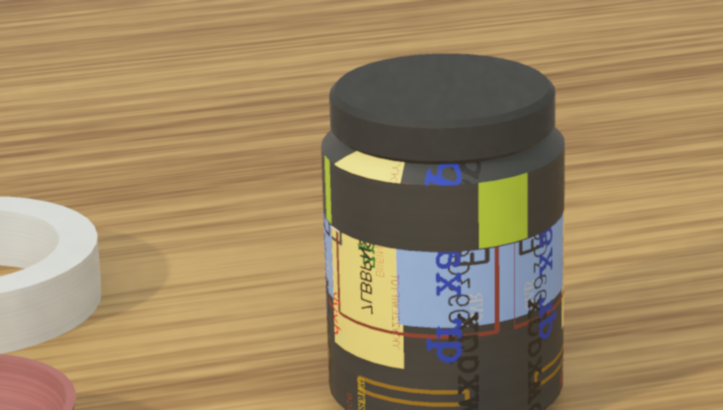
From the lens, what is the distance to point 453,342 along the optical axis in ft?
2.412

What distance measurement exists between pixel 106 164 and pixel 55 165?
0.023 m

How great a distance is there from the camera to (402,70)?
76.2cm

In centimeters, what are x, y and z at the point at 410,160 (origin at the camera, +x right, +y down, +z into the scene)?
(1.6, -1.4, 71.8)

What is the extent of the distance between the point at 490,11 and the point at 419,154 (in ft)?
1.721

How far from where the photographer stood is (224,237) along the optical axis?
93.2 cm

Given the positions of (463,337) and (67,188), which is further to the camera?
(67,188)

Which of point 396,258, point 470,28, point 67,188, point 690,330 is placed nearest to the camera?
point 396,258

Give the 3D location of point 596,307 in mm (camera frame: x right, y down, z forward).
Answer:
(89, 39, 856)

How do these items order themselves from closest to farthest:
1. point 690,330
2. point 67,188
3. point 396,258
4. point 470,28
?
point 396,258, point 690,330, point 67,188, point 470,28

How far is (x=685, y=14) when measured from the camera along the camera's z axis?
1.215 metres

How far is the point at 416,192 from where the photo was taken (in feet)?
2.354

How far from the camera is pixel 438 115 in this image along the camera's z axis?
0.717m

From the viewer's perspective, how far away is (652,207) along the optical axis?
951 millimetres

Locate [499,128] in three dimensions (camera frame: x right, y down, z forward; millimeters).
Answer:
(44, -24, 716)

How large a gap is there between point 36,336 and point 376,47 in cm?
38.5

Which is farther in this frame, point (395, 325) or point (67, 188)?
point (67, 188)

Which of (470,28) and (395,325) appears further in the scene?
(470,28)

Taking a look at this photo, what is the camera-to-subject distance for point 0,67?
1.157 meters

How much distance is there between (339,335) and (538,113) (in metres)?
0.103

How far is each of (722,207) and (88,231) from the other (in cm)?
26.9

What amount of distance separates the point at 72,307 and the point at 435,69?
0.589 ft

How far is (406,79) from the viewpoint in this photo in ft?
2.469
